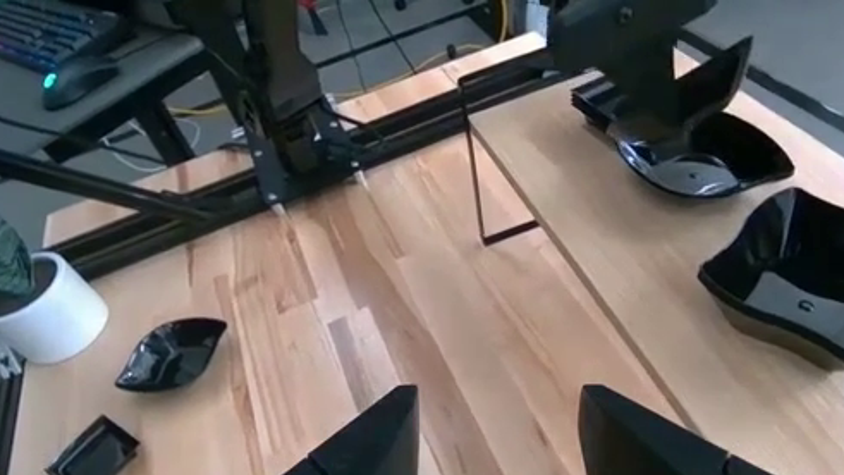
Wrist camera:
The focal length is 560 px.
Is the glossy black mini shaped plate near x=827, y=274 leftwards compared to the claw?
no
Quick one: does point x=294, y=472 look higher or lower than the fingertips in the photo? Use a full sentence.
Point x=294, y=472 is lower in the photo.
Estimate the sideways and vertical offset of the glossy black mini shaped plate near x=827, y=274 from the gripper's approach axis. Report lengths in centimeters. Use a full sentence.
To line the gripper up with the glossy black mini shaped plate near x=827, y=274 in its own frame, it should move 18.9 centimeters to the right and 3.0 centimeters down.
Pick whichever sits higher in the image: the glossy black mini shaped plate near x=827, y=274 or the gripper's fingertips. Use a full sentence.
The glossy black mini shaped plate near x=827, y=274 is higher in the image.
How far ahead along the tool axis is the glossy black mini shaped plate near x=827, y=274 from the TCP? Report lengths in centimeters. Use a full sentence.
For the fingertips to be even with the glossy black mini shaped plate near x=827, y=274, the arm must advance 18.7 centimeters.
